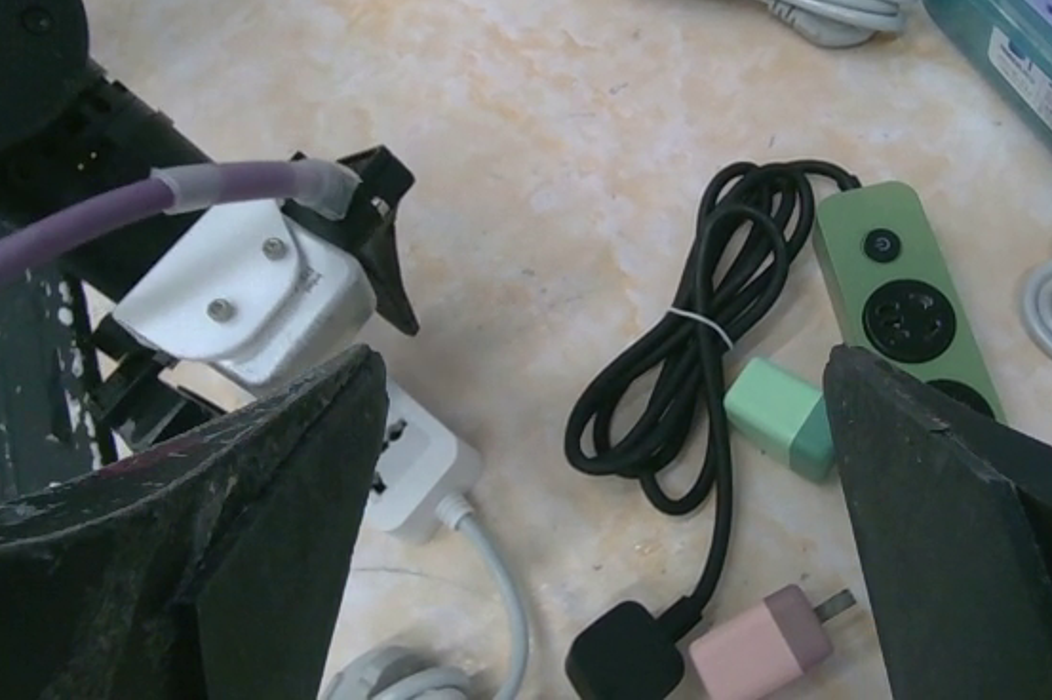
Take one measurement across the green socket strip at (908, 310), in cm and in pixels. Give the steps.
Real size: about 5.0 cm
Edges: (844, 336), (956, 292)
Apparent size = sqrt((956 - 844)^2 + (336 - 292)^2) = 120 px
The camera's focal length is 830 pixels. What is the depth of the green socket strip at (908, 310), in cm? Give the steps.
Distance from the camera = focal length * real size / apparent size = 830 * 5.0 / 120 = 34.6 cm
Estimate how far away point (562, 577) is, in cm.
34.2
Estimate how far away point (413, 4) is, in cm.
50.7
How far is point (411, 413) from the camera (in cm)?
35.3
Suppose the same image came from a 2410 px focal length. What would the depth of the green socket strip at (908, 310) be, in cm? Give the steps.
Distance from the camera = focal length * real size / apparent size = 2410 * 5.0 / 120 = 100.4 cm
